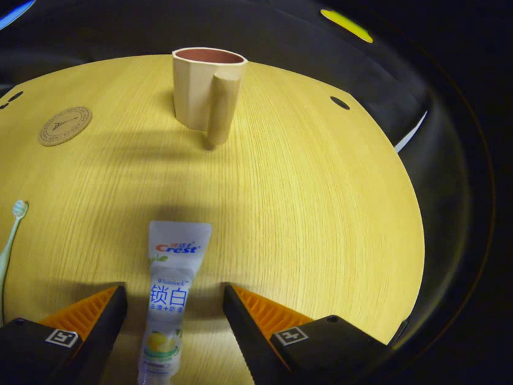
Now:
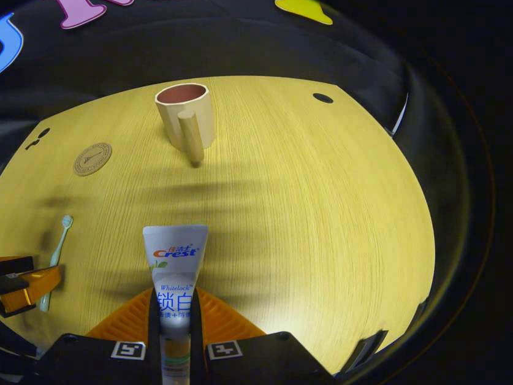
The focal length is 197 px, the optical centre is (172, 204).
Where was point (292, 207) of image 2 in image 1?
[323, 218]
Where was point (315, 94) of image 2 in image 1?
[333, 98]
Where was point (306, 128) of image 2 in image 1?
[328, 130]
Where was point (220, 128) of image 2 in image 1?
[238, 109]
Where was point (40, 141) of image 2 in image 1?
[9, 105]
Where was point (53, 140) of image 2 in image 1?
[23, 104]
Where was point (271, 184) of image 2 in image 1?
[302, 186]
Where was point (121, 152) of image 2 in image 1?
[103, 119]
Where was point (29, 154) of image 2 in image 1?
out of view
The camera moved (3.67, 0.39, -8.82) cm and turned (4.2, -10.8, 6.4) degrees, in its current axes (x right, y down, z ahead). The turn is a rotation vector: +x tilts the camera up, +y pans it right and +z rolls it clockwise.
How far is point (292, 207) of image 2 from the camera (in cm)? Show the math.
In image 1: (323, 218)
Lens distortion: too large to triangulate
Estimated depth ≈ 21.8 cm
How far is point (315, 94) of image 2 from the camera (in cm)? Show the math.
In image 1: (333, 98)
Lens distortion: too large to triangulate
Estimated depth ≈ 32.8 cm
